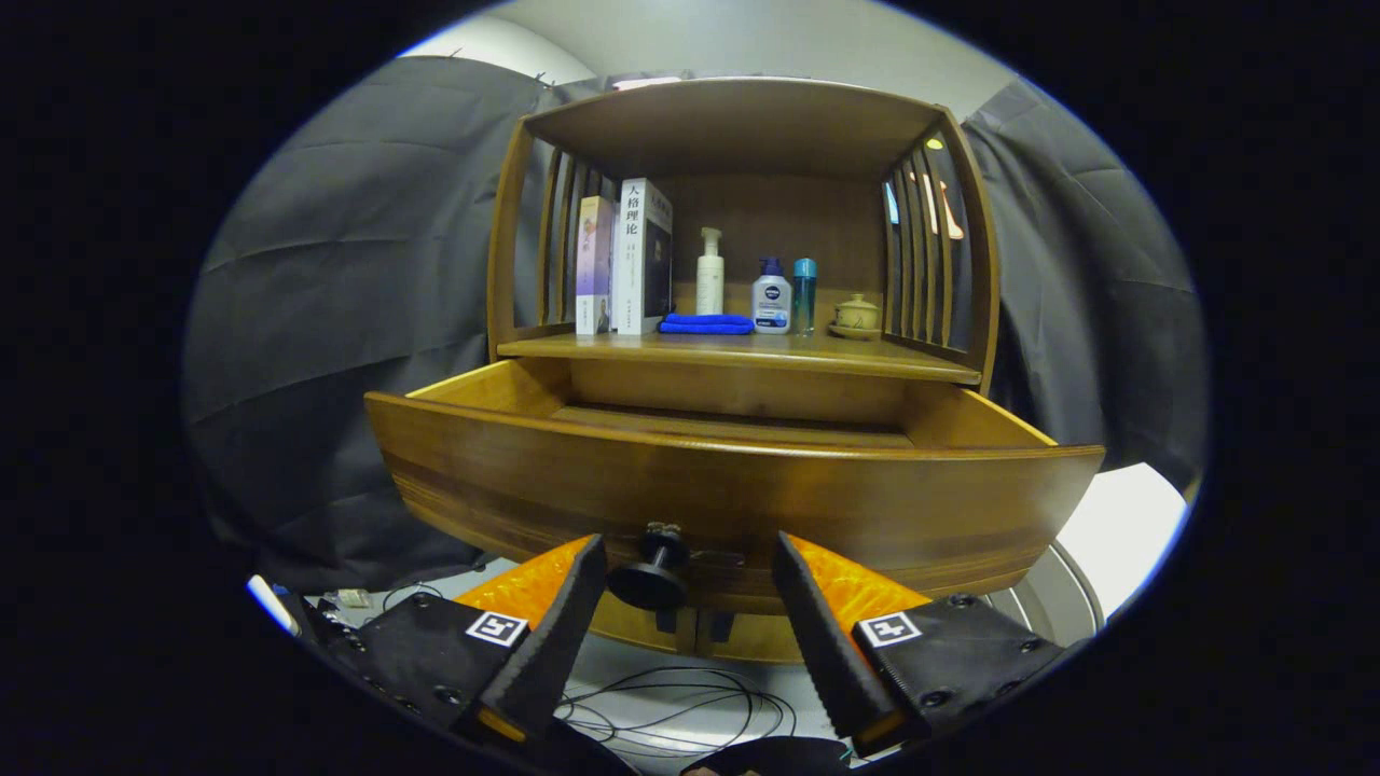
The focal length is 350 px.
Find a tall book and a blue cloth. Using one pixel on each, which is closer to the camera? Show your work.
Tall book: pixel (644, 219), depth ≈ 42.6 cm
Blue cloth: pixel (677, 324), depth ≈ 49.8 cm
Comparison: 42.6 < 49.8
Answer: tall book
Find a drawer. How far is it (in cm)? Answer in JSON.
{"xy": [548, 451], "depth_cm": 16.1}
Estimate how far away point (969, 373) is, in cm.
26.3
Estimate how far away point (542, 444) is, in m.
0.160
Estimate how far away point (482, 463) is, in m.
0.177
